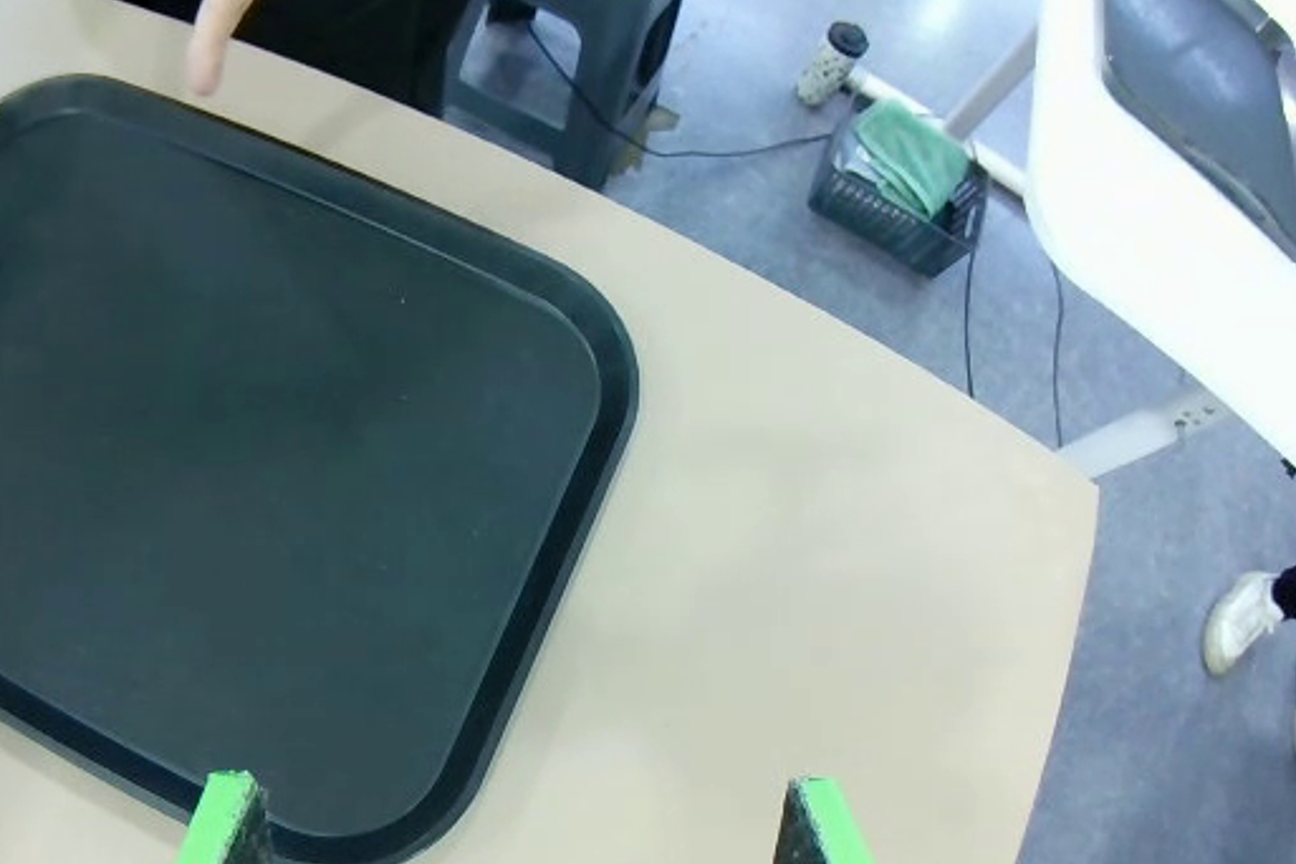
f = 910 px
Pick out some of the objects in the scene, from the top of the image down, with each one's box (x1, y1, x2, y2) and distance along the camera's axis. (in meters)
1. white bottle: [796, 23, 869, 106], 1.427 m
2. green cloth: [854, 101, 970, 220], 1.408 m
3. black plastic basket: [808, 104, 988, 278], 1.436 m
4. white shoe: [1203, 571, 1283, 677], 1.368 m

